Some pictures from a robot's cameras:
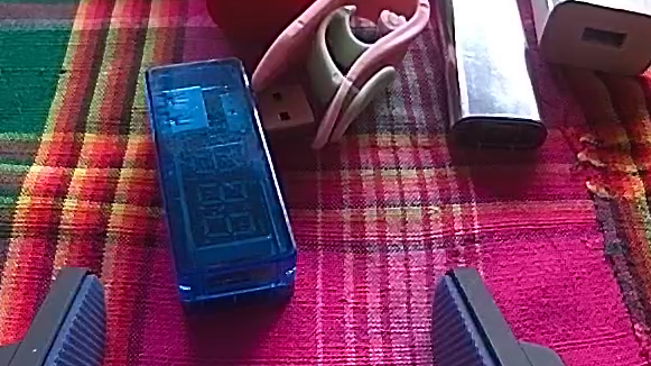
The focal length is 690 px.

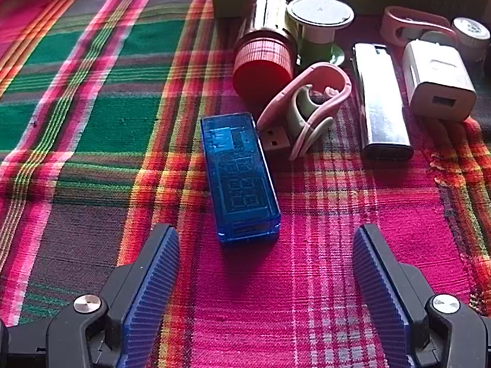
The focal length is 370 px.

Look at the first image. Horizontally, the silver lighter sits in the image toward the right.
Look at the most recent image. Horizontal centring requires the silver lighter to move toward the left.
